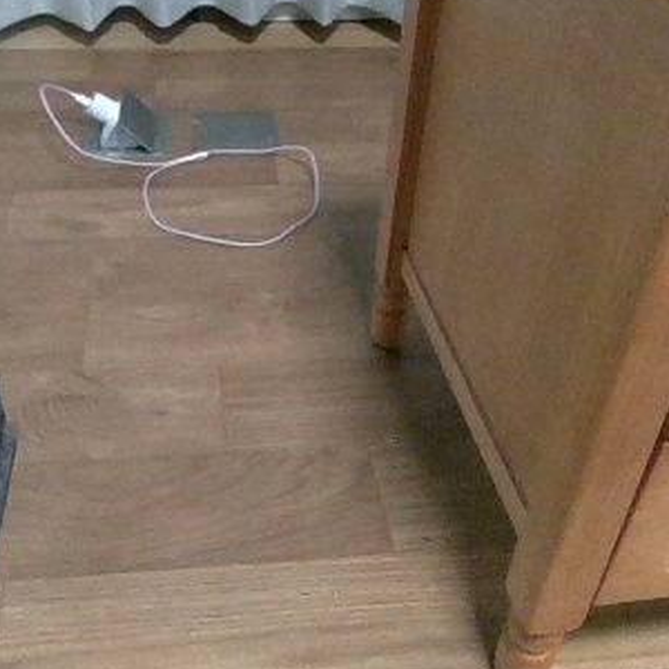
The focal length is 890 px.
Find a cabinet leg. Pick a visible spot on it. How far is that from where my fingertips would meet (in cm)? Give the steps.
Where the fingertips would meet: pixel (355, 415), depth ≈ 10.2 cm
Cabinet leg: pixel (525, 656), depth ≈ 60.1 cm
Forward = object depth - fingertip depth = 60.1 - 10.2 = 49.9 cm
Right of the fingertips ≈ 15.9 cm
Down from the fingertips ≈ 27.0 cm
Total distance = √(forward² + right² + down²) = √(49.9² + 15.9² + 27.0²) = 58.9 cm
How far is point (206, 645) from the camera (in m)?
0.662
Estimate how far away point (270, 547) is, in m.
0.737
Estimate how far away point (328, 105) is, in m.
1.472
